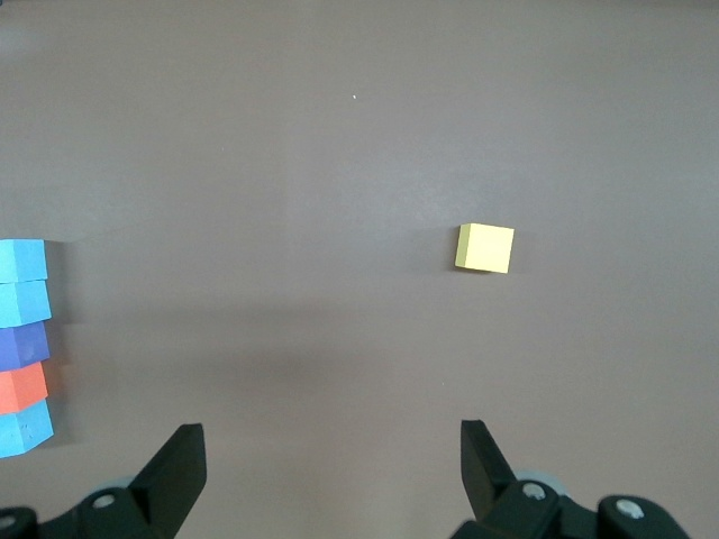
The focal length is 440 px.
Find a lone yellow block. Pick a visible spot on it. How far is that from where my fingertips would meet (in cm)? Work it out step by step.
Where the fingertips would meet: at (333, 429), depth ≈ 16.4 cm
Lone yellow block: at (485, 248), depth ≈ 59.2 cm
Ahead = object depth − fingertip depth = 59.2 − 16.4 = 42.8 cm
Right of the fingertips ≈ 17.9 cm
Down from the fingertips ≈ -9.1 cm
Distance = √(ahead² + right² + down²) = √(42.8² + 17.9² + (-9.1)²) = 47.3 cm
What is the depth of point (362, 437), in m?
0.672
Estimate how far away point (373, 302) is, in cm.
65.6
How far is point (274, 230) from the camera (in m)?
0.645
